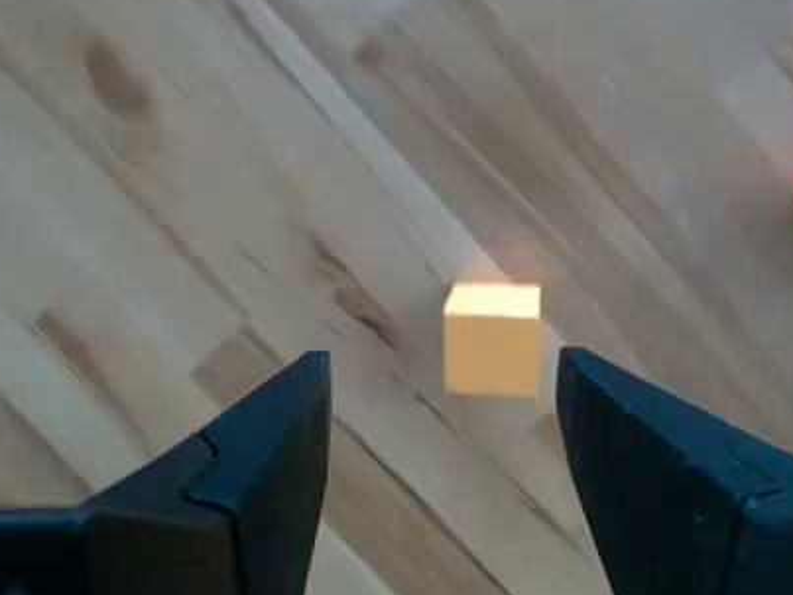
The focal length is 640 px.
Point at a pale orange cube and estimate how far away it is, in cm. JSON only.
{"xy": [488, 310], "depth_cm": 20.7}
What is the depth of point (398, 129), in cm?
22.3
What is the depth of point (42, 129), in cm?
25.6
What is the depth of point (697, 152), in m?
0.203
